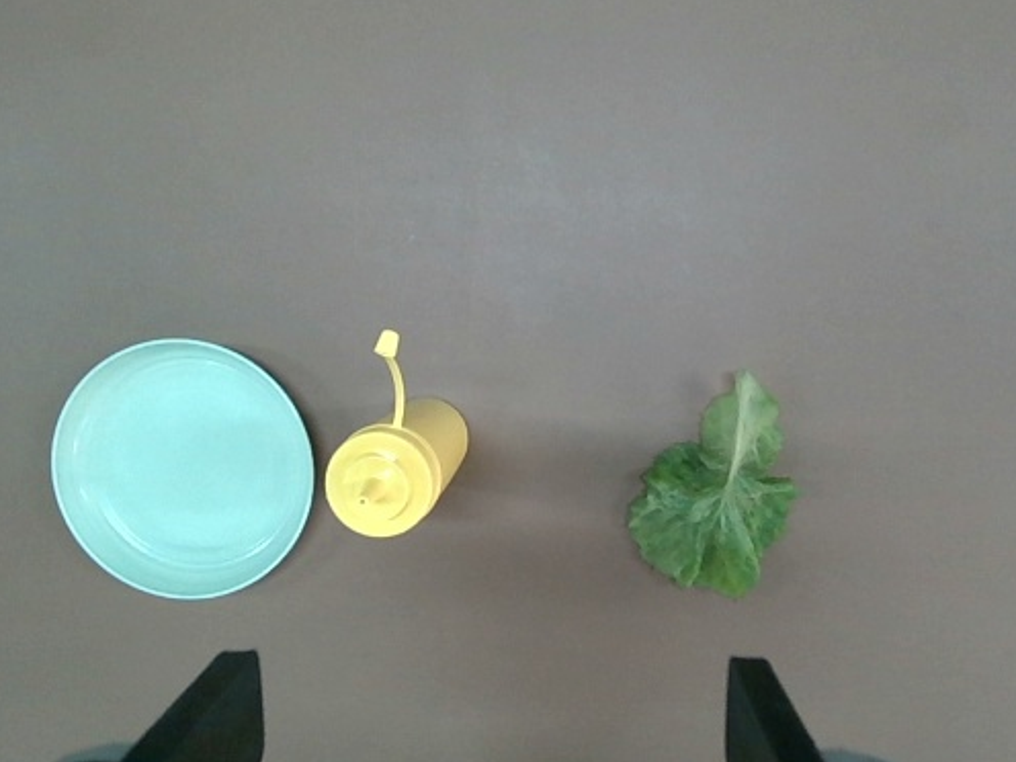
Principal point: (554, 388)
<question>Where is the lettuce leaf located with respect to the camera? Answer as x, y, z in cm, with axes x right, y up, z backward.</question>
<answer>(12.3, -9.2, -59.5)</answer>
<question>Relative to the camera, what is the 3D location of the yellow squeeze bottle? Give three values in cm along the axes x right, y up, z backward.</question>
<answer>(-9.1, -5.0, -44.1)</answer>
